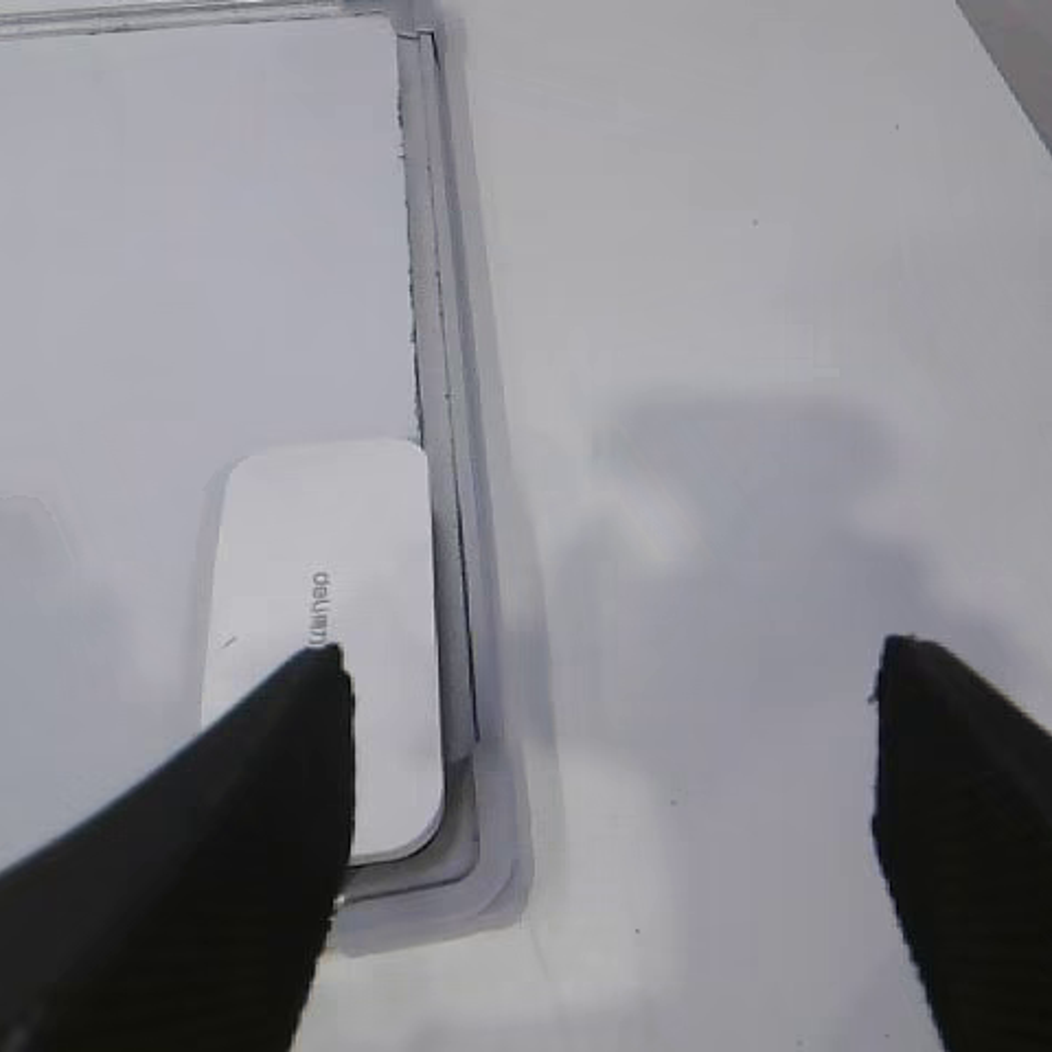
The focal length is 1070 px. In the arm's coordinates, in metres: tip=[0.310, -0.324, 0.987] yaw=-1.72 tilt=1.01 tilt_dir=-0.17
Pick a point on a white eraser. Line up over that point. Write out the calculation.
White eraser: at (323, 559)
Where the gripper would land: (576, 988)
Gap right in the image ≈ -0.074 m
Gap up in the image ≈ 0.108 m
Image right, in the arm's axes = (cos(yaw), sin(yaw)) = (cos(-1.72), sin(-1.72)) = (-0.149, -0.989)
Image up, in the arm's axes = (-sin(yaw), cos(yaw)) = (0.989, -0.149)
Move = gap right · image right + gap up · image up = -0.074 · (-0.149, -0.989) + 0.108 · (0.989, -0.149) = (0.118, 0.057) m
New position = tip + move = (0.310, -0.324) + (0.118, 0.057) = (0.428, -0.267) m
Length of the move = √(0.118² + 0.057²) = 0.131 m
Lined up already (within 0.02 m)? 0.131 ≥ 0.02, so no
